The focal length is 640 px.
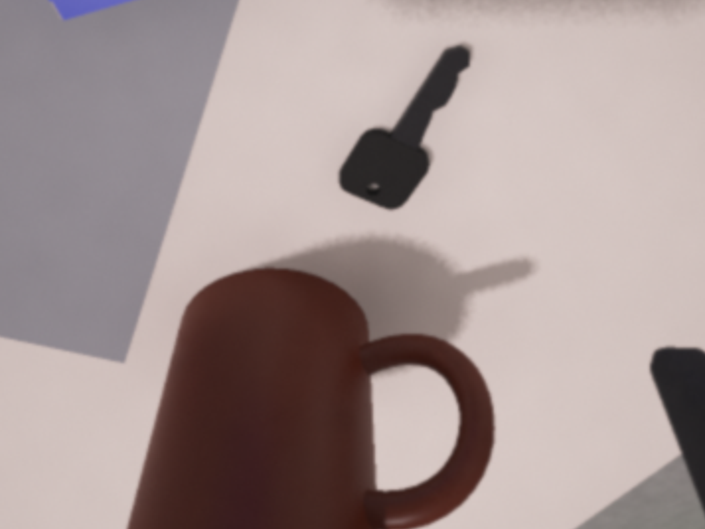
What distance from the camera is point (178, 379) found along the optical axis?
187 mm

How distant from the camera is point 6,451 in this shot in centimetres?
27.2

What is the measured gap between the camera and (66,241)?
0.652ft

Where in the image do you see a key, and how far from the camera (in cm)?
(401, 147), 17.3 cm

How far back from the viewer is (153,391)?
249 mm

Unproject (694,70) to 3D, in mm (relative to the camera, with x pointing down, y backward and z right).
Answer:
(-52, -162, 92)

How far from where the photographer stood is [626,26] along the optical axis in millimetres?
154

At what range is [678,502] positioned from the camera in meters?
2.279

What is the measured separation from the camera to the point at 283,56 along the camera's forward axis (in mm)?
159

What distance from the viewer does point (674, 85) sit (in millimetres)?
165

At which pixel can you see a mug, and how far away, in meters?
[293, 423], 0.167 meters
